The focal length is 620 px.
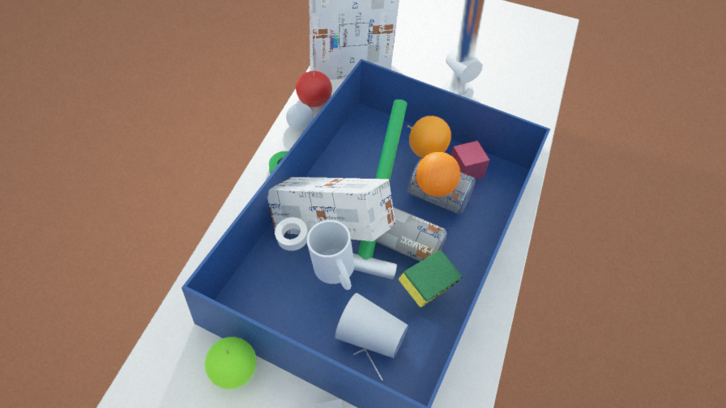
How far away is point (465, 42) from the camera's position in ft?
3.979

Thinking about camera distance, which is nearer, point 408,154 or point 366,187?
point 366,187

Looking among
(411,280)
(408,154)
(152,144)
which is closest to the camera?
(411,280)

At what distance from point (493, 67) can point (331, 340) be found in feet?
2.572

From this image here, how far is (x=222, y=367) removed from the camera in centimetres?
89.8

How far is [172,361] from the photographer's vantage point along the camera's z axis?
0.968m

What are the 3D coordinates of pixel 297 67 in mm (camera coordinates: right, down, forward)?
(-279, -583, 2629)

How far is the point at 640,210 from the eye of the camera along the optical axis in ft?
7.423

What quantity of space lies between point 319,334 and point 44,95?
197.5cm

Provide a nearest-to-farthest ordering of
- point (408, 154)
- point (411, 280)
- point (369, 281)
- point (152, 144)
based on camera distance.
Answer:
point (411, 280)
point (369, 281)
point (408, 154)
point (152, 144)

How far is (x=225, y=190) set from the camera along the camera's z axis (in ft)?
7.244

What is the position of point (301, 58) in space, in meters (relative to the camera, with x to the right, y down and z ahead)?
(-0.268, -0.630, 2.665)

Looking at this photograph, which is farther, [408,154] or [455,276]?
[408,154]

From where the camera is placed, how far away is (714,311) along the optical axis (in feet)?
6.633

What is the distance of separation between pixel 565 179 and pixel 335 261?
162.8 centimetres

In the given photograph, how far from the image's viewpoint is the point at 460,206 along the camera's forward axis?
3.692ft

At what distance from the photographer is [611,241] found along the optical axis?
2168 millimetres

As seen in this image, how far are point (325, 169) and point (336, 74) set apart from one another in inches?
10.60

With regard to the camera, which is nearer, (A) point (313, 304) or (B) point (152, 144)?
(A) point (313, 304)

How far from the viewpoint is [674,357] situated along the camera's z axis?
1.914m

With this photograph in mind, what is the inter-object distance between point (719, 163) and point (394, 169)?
1.805 metres

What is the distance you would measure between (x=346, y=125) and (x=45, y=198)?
137.1 centimetres

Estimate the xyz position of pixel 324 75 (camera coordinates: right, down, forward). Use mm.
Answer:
(-81, -270, 1294)
